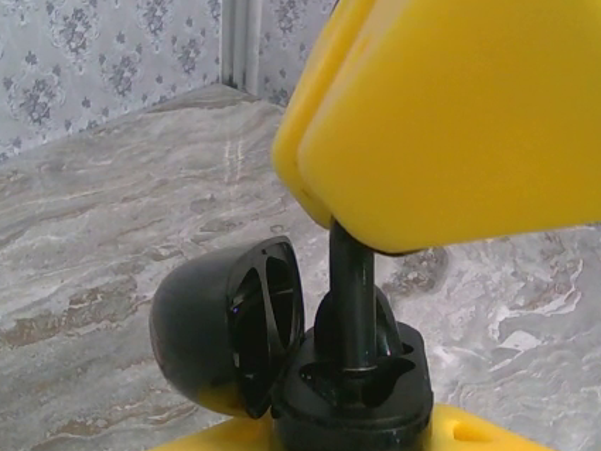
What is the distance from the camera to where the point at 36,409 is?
1.131 ft

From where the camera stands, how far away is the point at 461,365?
1.319 ft

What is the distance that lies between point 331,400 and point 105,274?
0.414 metres

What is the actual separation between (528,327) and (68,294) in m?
0.362

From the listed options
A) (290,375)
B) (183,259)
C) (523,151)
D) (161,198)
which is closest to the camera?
(523,151)

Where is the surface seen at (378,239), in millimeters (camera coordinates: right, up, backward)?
(9, -2, -61)

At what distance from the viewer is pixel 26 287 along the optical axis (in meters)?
0.429

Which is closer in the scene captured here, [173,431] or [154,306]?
[154,306]

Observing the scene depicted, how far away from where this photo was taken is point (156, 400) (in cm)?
35.7

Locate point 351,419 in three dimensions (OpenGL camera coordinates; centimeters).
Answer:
(0.6, -2.2, -6.1)

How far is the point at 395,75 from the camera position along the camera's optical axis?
0.161 feet

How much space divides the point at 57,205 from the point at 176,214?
0.346ft

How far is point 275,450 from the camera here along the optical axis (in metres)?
0.065

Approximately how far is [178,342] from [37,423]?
0.322 meters

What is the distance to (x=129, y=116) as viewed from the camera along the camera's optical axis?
0.686 metres

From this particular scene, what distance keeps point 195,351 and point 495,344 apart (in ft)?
1.317

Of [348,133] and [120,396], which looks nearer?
[348,133]

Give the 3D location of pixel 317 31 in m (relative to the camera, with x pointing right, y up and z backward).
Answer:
(0.024, 0.268, -0.770)

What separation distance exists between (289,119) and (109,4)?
0.650 meters

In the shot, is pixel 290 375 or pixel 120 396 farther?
pixel 120 396

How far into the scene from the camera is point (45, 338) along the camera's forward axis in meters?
0.391

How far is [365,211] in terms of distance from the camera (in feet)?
0.194

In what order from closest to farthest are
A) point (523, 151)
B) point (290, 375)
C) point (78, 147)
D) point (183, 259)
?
point (523, 151)
point (290, 375)
point (183, 259)
point (78, 147)
